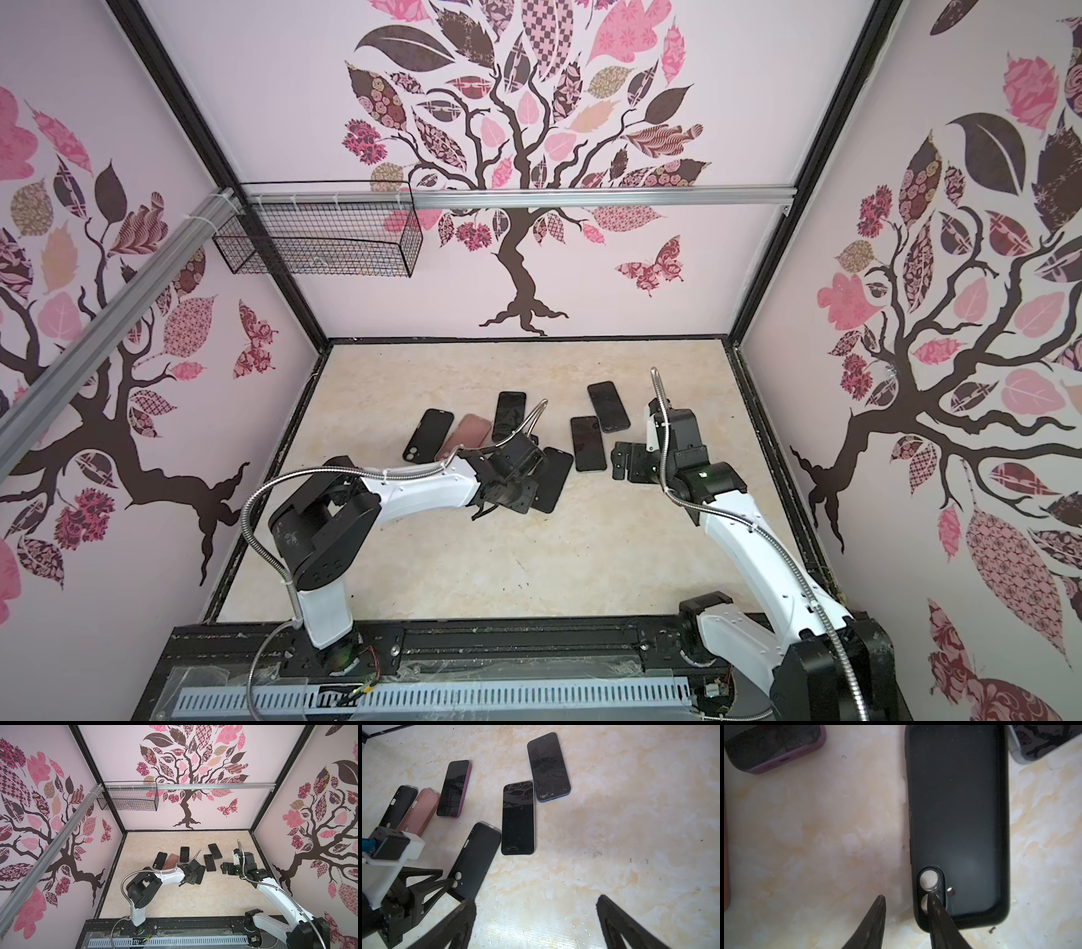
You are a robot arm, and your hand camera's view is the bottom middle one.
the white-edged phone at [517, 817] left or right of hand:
left
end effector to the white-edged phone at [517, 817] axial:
18 cm
